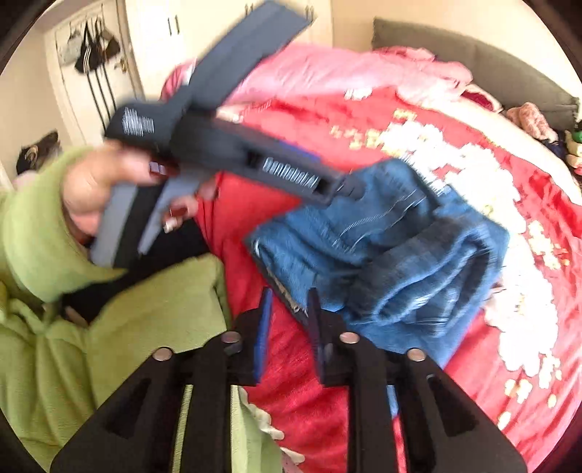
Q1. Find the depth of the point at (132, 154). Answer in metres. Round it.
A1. 0.08 metres

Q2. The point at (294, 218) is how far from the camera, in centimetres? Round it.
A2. 18 centimetres

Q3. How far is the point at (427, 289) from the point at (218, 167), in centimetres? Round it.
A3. 14 centimetres

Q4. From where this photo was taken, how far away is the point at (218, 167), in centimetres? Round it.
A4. 9 centimetres

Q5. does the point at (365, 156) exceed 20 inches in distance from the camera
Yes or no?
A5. no

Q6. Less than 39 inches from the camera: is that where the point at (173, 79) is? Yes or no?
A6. yes

